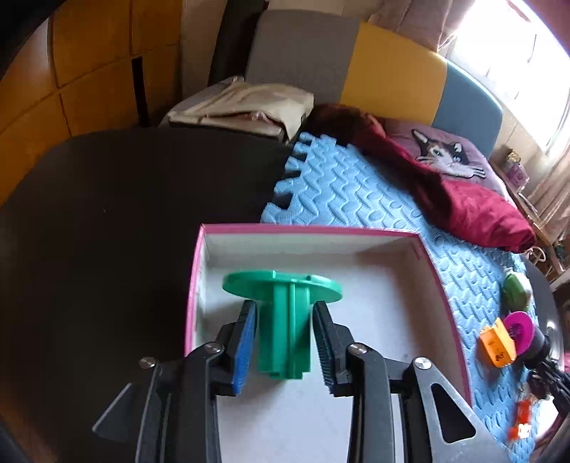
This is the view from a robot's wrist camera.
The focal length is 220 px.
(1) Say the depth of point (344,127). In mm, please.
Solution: approximately 446 mm
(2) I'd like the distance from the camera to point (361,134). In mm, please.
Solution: approximately 330 mm
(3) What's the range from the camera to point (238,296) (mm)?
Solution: approximately 149 mm
